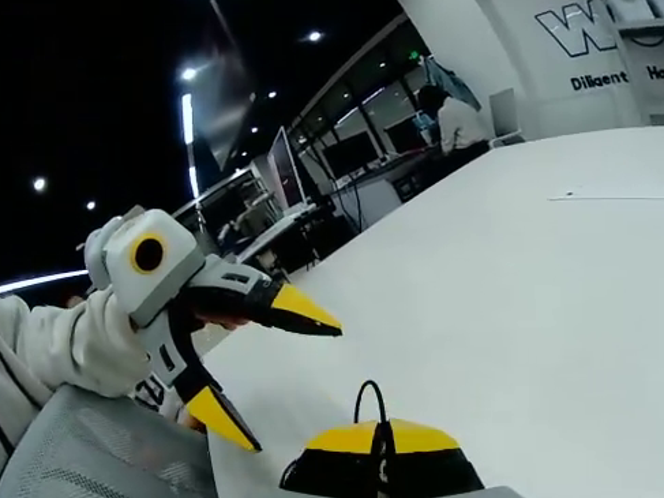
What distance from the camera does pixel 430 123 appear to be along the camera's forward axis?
2244 millimetres

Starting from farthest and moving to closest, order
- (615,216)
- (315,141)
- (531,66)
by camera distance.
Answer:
(315,141), (531,66), (615,216)

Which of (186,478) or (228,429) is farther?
(186,478)

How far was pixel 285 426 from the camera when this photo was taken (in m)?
0.235

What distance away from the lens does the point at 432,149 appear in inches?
78.62

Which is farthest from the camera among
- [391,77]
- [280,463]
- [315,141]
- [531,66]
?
[315,141]

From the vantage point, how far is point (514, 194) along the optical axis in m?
0.445

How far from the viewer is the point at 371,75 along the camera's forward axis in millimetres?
3322

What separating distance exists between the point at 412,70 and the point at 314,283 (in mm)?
3370

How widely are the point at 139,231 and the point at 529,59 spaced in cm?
256.1

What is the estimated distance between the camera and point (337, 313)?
0.397 metres

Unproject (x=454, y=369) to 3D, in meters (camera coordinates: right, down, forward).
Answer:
(0.094, 0.092, 0.195)

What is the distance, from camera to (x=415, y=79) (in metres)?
2.953

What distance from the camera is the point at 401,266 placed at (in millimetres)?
423

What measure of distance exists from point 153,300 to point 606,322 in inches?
13.13

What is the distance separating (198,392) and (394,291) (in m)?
0.273

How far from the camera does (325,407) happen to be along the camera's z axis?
23.4 centimetres

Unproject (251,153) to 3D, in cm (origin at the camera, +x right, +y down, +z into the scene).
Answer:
(-135.0, -158.7, 449.8)

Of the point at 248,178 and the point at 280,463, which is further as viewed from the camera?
the point at 248,178

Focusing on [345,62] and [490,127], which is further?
[345,62]

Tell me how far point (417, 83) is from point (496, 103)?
1480 mm

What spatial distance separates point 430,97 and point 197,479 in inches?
91.29

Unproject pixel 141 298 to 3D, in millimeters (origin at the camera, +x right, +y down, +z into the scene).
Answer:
(-138, 29, 172)
